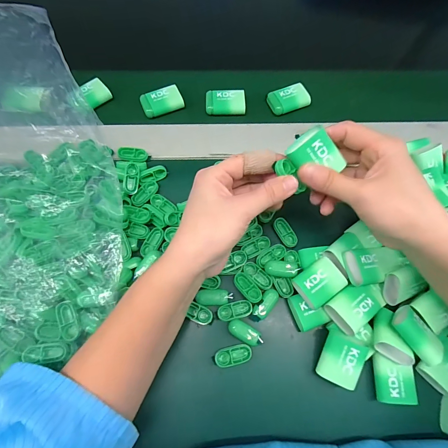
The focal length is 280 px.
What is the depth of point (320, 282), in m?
0.27
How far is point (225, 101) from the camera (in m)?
0.36
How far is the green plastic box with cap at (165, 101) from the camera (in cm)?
36.8
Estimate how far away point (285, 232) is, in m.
0.30
